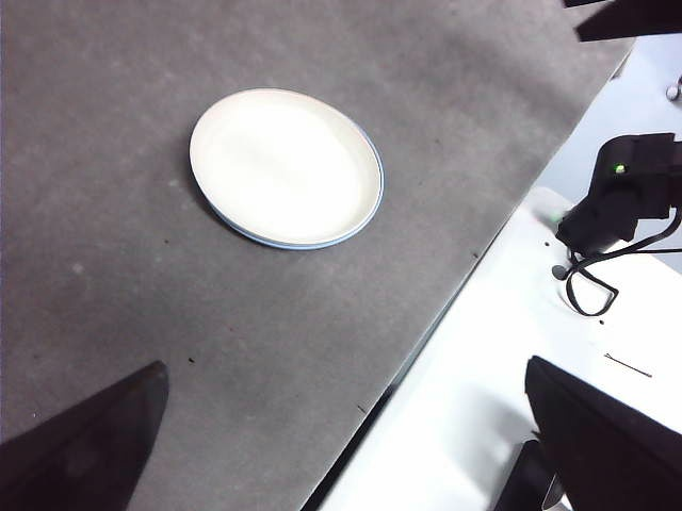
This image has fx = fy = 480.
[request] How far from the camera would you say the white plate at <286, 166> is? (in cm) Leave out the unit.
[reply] 54.0
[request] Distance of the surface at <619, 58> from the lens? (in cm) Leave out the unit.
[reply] 79.0
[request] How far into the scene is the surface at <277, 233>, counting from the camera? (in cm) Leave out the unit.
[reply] 49.9
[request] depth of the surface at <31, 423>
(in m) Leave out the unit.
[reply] 0.383
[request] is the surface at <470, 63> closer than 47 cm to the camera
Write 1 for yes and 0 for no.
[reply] 0
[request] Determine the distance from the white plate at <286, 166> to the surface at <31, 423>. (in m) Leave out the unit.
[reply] 0.334
